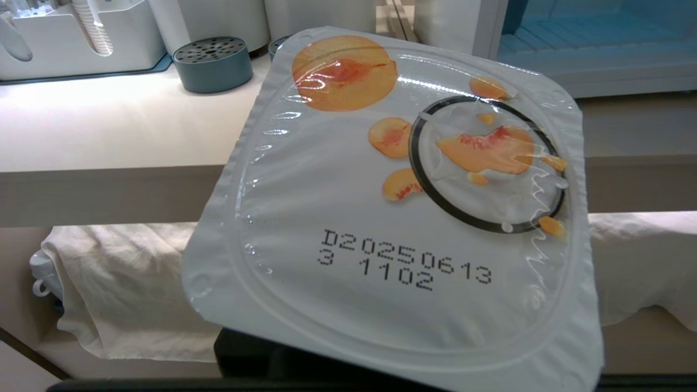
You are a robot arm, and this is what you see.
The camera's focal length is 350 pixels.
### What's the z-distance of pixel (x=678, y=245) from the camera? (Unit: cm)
The camera is 66.9 cm from pixel (x=678, y=245).

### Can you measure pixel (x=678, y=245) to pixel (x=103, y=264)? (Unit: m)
Looks like 1.153 m.

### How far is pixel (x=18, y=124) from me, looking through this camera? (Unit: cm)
52.7 cm, roughly.

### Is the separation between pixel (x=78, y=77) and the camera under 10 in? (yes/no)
No.

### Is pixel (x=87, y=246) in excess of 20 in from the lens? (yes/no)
Yes.

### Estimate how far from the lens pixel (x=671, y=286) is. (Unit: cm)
Roughly 73.2 cm from the viewpoint.

